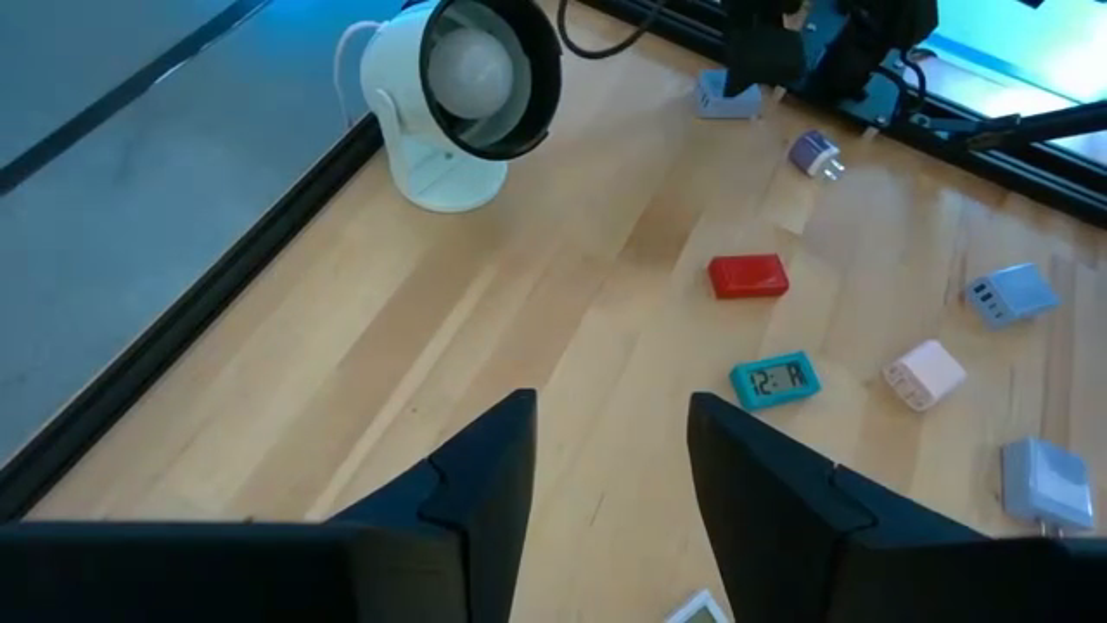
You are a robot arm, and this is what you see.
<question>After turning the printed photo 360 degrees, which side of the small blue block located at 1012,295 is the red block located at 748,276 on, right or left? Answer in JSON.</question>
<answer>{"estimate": "left"}</answer>
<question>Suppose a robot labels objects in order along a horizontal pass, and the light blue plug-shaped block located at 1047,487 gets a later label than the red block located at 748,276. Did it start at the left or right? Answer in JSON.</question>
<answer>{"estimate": "left"}</answer>
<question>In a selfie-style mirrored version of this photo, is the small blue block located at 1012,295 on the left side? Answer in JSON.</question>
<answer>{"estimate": "yes"}</answer>
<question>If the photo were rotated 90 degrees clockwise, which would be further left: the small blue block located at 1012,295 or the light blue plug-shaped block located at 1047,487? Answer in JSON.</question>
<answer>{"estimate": "the light blue plug-shaped block"}</answer>
